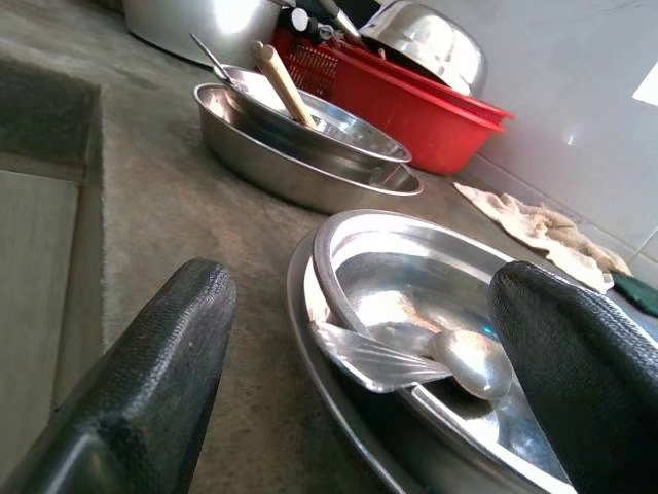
From where the picture was taken, the spoon seen at x=475, y=364 is about 16.7 cm away.
Looking through the camera, the surface at x=251, y=269 is about 19.3 cm away.
The distance separating the spoon seen at x=475, y=364 and the surface at x=70, y=222 is roughly 38.6 cm.
The surface at x=266, y=70 lies at roughly 19.1 cm from the camera.
From where the picture was taken, the surface at x=442, y=355 is about 17.0 cm away.
Seen from the camera, the surface at x=139, y=55 lies at a depth of 47.5 cm.
The distance from the camera to the surface at x=70, y=222 comes out to 39.3 cm.
